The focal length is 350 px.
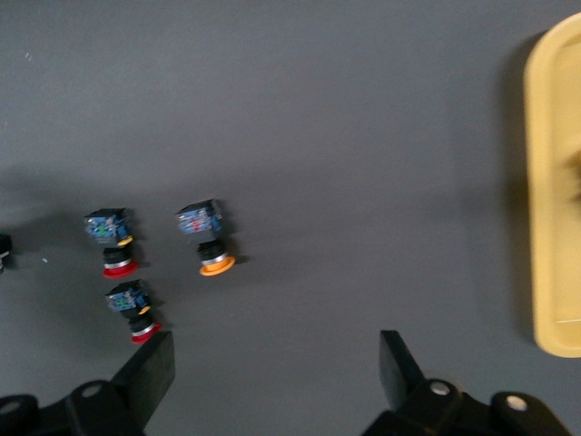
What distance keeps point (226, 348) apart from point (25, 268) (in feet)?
0.970

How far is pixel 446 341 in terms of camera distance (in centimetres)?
42.0

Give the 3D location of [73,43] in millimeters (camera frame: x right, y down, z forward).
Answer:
(-218, -174, 344)

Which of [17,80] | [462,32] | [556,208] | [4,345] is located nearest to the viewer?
[462,32]

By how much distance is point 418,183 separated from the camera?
0.348 metres

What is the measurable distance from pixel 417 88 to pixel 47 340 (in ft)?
1.996

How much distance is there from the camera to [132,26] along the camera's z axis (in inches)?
12.97

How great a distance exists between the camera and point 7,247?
45.6cm

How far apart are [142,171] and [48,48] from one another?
14.7cm

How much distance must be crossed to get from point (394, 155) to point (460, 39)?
0.362ft

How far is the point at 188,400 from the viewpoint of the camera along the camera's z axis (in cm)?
53.5

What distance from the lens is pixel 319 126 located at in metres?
0.341

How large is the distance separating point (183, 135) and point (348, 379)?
1.212ft

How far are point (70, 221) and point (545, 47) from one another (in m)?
0.512

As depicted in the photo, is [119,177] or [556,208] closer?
[556,208]

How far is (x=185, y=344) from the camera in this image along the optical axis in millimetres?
488

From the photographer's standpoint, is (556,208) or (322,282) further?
(322,282)

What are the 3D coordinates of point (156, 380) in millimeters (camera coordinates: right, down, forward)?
(-52, 61, 132)

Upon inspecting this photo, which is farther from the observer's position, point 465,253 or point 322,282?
point 322,282

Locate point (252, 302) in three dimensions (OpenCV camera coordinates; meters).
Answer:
(-0.050, 0.104, 0.440)

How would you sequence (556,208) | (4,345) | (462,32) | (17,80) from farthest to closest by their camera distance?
(4,345) → (17,80) → (556,208) → (462,32)

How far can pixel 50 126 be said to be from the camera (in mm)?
385

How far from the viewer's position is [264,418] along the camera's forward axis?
0.526 m
